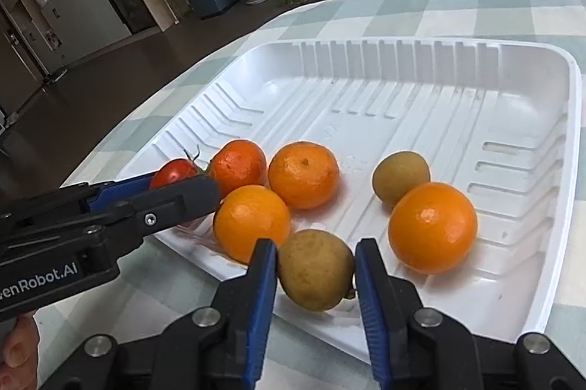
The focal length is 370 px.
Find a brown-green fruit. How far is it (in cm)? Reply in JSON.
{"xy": [317, 263], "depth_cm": 11.1}
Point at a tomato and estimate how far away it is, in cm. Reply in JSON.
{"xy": [179, 170], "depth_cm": 17.2}
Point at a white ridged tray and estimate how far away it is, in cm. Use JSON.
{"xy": [489, 111], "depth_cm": 20.5}
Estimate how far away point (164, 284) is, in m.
0.20
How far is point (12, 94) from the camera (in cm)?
372.7
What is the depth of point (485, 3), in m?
0.30
